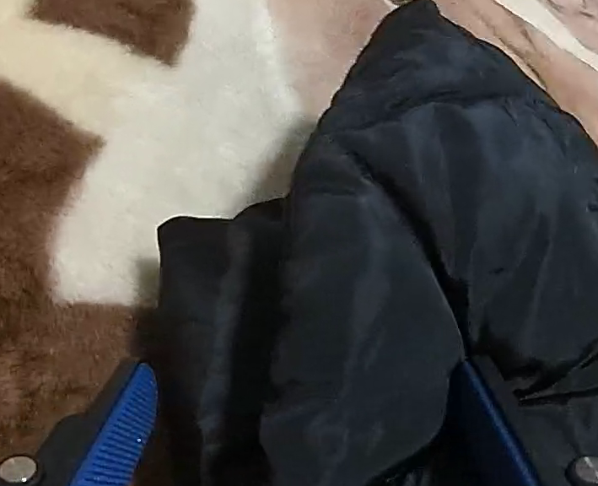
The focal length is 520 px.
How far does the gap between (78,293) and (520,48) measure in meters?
0.367

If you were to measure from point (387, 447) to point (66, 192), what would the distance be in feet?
0.418

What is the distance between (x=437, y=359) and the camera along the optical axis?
0.345 feet

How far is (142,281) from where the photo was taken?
16.4 cm

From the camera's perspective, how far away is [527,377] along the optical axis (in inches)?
4.41

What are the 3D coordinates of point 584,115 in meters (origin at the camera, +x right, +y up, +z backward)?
(0.241, 0.106, -0.381)

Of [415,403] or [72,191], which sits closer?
[415,403]

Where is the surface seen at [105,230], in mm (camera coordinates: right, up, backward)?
(-64, 4, -163)

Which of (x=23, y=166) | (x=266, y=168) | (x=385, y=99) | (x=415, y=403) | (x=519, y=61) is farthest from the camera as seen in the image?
(x=519, y=61)

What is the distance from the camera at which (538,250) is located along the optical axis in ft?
0.382

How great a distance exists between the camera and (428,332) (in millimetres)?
107

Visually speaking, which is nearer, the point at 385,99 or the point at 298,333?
the point at 298,333

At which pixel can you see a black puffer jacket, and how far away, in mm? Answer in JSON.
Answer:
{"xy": [461, 255], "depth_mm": 112}

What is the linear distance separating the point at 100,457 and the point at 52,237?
0.094 m

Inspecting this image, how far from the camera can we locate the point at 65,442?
0.077 m

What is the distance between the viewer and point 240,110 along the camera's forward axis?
212 millimetres

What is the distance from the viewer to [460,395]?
0.098 m

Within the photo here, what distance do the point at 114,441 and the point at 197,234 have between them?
66 mm
